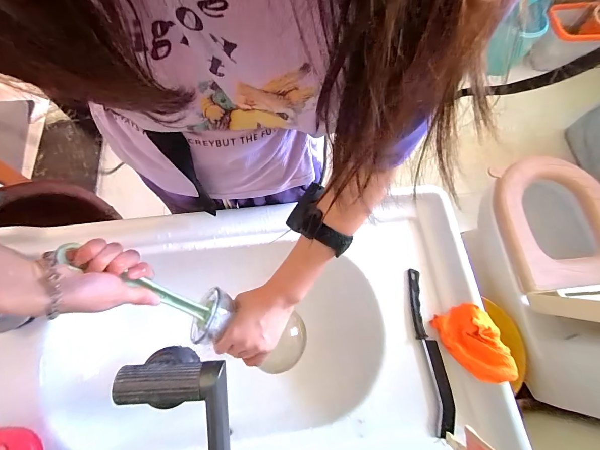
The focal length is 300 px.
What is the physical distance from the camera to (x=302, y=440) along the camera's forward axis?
1.372ft

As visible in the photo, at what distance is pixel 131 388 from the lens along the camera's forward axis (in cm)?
21.9

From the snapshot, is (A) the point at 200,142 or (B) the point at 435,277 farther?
(B) the point at 435,277

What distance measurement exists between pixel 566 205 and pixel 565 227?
7.9cm

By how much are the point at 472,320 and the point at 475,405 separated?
0.11 m

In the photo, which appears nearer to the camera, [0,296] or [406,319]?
[0,296]

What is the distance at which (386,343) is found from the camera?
46.7 cm

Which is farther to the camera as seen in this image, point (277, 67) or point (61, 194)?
point (61, 194)

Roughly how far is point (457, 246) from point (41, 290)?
0.52 m

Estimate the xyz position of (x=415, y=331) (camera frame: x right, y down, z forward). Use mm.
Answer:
(176, 162, 460)

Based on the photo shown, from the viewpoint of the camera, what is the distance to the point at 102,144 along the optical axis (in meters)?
1.37

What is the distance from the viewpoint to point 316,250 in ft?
1.15

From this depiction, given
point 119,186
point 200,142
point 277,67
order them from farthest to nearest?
point 119,186, point 200,142, point 277,67

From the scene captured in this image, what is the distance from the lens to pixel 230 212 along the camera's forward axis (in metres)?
0.52

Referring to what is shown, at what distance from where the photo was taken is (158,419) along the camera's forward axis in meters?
0.46

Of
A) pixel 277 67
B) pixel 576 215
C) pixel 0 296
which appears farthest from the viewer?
pixel 576 215

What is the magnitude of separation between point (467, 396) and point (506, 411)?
1.78 inches

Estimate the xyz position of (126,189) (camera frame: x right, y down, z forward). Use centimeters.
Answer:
(-75.6, -15.5, 131.3)

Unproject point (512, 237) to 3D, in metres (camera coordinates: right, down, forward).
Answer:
(0.618, 0.036, 0.878)

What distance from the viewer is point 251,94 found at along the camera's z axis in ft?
0.80

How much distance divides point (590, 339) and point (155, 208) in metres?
1.46

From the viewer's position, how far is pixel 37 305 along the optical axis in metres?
0.25

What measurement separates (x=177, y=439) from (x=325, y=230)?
381 millimetres
